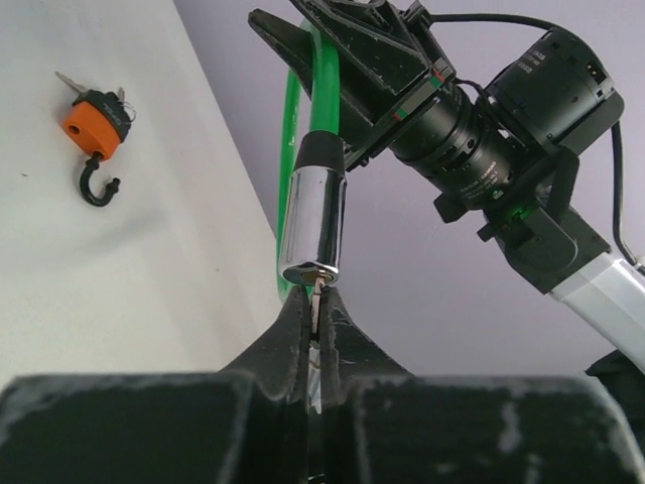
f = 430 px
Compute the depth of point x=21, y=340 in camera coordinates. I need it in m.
It's 0.251 m away.
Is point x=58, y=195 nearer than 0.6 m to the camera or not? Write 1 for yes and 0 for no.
1
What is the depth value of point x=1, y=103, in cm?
Around 29.3 cm.
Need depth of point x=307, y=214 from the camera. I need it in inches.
Somewhere near 5.7 in.
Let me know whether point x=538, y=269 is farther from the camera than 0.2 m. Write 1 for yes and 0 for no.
1
